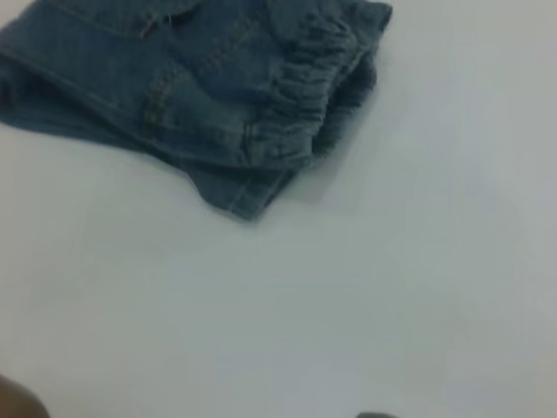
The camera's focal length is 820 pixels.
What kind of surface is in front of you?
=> A plain, whitish surface
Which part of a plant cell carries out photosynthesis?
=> The chloroplast
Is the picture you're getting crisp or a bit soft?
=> A bit soft and blurry
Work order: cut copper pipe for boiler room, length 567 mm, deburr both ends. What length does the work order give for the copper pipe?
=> The work order gives a length of 567 mm.
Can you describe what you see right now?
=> A blue denim garment with a gathered elastic part lies crumpled on a plain whitish surface, with small dark shapes at the bottom edge of the view.
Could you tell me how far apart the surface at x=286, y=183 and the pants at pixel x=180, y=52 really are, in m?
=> around 0.115m
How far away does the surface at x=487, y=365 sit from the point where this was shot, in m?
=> around 0.444m
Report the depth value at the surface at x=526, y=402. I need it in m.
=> around 0.431m
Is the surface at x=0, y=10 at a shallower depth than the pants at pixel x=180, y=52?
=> nope
